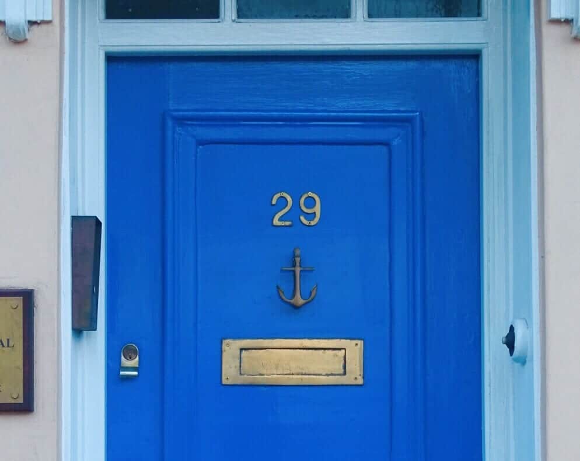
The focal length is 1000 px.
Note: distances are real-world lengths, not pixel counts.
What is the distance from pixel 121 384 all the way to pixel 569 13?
168 centimetres

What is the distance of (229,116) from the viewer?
3070 mm

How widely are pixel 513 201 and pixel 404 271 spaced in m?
0.38

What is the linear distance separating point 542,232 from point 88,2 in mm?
1512

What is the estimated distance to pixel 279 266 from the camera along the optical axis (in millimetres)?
3045

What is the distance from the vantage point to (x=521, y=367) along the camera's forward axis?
287cm

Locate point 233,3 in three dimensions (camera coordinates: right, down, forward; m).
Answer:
(-0.17, -0.69, 3.06)

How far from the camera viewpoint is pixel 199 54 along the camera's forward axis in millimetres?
3068

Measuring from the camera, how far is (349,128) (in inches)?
121

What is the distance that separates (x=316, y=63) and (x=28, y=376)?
1264 millimetres

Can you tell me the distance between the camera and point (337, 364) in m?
3.04

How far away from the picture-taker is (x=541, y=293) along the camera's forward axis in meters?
2.69

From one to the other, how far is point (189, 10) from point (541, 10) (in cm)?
105

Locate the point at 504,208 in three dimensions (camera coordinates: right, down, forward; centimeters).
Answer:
(64, -6, 298)

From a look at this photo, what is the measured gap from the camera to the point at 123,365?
9.94 feet

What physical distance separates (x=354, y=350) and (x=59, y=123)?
42.9 inches

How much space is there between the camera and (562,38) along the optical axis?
2734 millimetres

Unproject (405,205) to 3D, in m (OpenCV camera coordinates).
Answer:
(0.35, -0.07, 3.05)
